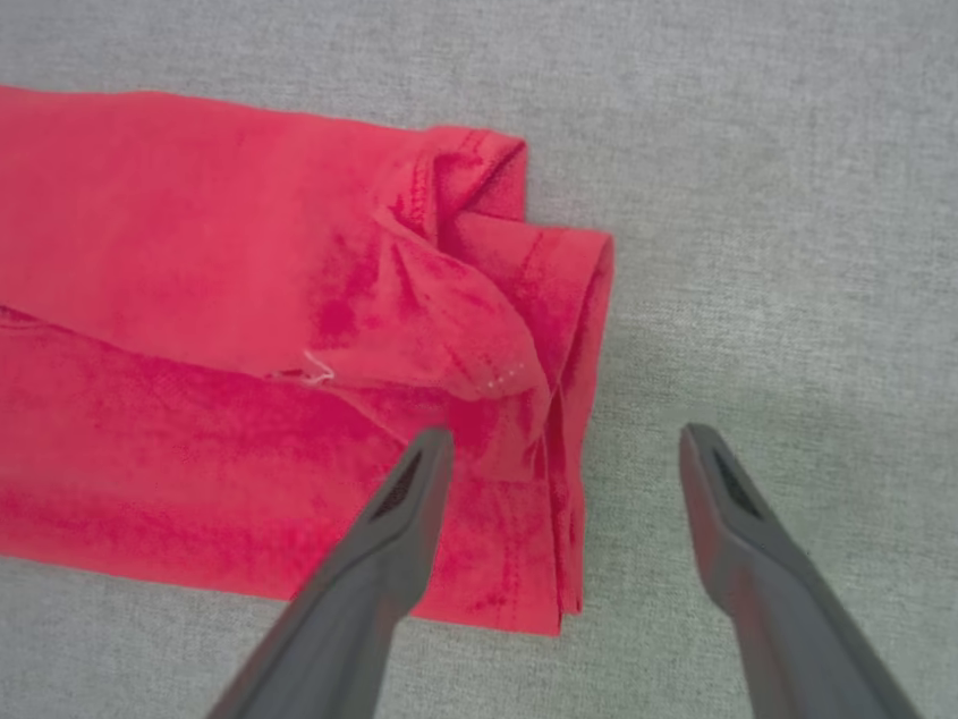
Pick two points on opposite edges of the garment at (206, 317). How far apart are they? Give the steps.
Physical size ≈ 15.0 cm
Edges: (177, 583), (231, 105)
Size in the image = √((231 - 177)² + (583 - 105)²) = 481 px
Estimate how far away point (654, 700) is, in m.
0.161
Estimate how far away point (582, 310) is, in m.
0.152
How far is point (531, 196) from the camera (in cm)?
17.7
